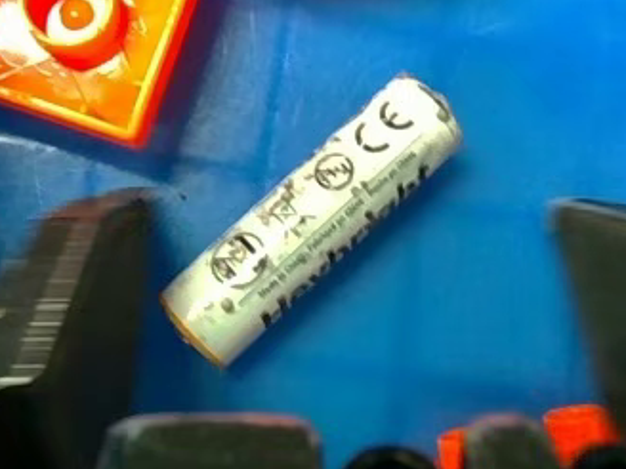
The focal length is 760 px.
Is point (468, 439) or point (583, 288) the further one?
point (583, 288)

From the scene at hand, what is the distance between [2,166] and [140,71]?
0.92 inches

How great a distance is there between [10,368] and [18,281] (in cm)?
1.4

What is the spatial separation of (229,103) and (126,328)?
0.036 m

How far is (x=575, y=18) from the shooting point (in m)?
0.115

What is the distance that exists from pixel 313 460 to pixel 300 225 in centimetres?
4.4

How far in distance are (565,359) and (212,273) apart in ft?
0.175

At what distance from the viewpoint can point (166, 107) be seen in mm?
107

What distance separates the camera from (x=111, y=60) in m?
0.098

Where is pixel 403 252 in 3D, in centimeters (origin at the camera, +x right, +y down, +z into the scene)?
(1.3, 0.3, 10.9)

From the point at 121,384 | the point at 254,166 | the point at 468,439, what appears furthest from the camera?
the point at 254,166

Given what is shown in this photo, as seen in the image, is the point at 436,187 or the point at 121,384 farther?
the point at 436,187

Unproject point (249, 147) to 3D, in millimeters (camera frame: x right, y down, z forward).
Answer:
(-9, -13, 108)

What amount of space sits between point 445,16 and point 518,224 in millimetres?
33

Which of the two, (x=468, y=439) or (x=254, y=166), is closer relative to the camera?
(x=468, y=439)

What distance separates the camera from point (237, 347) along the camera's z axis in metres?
0.096

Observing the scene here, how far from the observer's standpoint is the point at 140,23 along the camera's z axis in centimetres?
9.9

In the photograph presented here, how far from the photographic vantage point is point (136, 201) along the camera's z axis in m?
0.099

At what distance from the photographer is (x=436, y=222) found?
0.362 feet

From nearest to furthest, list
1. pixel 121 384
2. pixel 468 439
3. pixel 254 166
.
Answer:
pixel 468 439, pixel 121 384, pixel 254 166

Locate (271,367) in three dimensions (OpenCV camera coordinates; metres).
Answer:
(-0.006, 0.018, 0.106)

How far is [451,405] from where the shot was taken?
0.354ft

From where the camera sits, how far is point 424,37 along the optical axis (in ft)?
0.369
